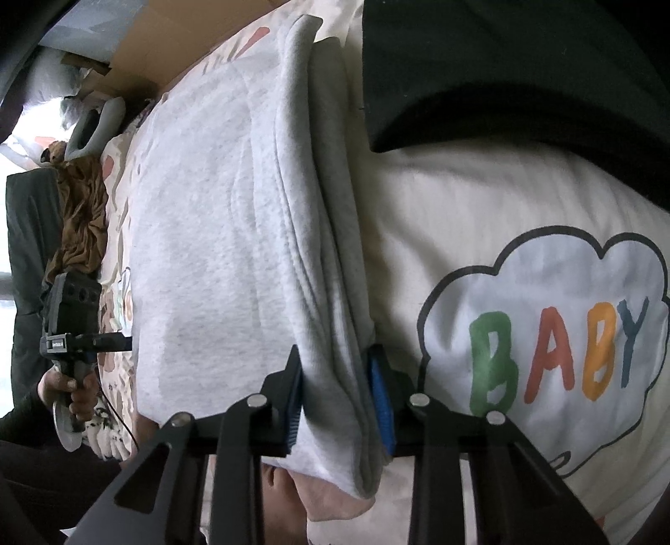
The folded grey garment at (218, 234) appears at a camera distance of 0.175 meters.
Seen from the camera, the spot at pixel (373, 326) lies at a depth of 0.116 meters.
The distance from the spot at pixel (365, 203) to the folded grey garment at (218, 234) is 0.115 meters.
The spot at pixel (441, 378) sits 0.104 meters from the camera.
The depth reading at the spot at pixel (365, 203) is 0.122 meters.
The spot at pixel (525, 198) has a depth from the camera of 0.085 meters.
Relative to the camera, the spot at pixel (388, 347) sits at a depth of 0.119 meters.
